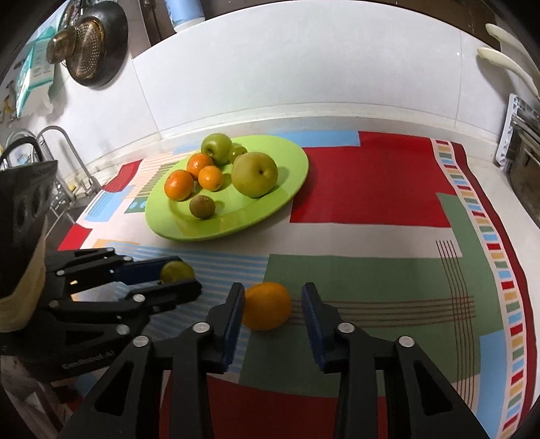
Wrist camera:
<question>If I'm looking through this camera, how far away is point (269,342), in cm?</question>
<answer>In this image, the depth of point (269,342) is roughly 12.9cm.</answer>
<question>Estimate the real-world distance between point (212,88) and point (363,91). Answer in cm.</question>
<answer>Measured point to point, point (212,88) and point (363,91) are 25.1cm apart.</answer>
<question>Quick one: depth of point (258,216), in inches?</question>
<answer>Relative to the camera, point (258,216) sits at a depth of 7.4in.</answer>
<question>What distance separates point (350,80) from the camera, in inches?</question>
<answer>Measured from the camera, point (350,80) is 9.4in away.</answer>
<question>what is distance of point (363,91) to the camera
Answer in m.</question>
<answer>Point (363,91) appears at a camera distance of 0.247m.</answer>
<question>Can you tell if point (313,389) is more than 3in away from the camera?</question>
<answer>yep</answer>
